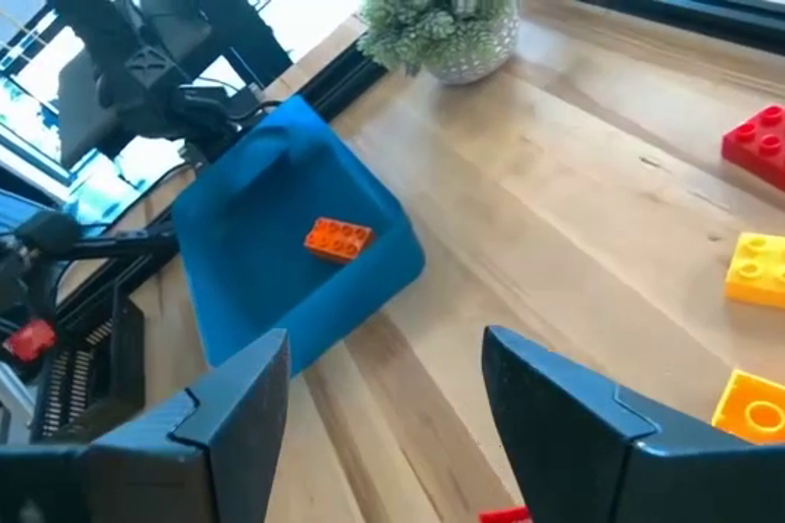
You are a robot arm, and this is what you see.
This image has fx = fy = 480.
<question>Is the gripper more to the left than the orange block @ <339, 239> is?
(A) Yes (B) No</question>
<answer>(B) No</answer>
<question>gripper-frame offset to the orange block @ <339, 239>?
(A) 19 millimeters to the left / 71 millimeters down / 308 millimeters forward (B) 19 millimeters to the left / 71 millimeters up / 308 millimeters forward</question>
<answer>(A) 19 millimeters to the left / 71 millimeters down / 308 millimeters forward</answer>
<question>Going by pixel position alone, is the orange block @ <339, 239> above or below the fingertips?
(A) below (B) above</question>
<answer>(B) above</answer>
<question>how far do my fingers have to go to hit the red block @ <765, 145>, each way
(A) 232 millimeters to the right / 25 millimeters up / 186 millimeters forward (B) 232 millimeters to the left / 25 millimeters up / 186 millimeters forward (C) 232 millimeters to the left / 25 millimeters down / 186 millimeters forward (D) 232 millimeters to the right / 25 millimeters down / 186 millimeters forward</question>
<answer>(A) 232 millimeters to the right / 25 millimeters up / 186 millimeters forward</answer>
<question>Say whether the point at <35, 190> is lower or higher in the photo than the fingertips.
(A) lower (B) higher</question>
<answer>(B) higher</answer>
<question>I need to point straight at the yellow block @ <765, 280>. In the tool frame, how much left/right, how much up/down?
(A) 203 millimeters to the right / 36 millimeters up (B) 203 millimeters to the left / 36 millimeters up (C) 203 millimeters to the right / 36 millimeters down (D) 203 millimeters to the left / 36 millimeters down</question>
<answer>(C) 203 millimeters to the right / 36 millimeters down</answer>
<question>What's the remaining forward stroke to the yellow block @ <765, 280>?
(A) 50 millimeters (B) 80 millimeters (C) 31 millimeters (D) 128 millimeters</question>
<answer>(D) 128 millimeters</answer>
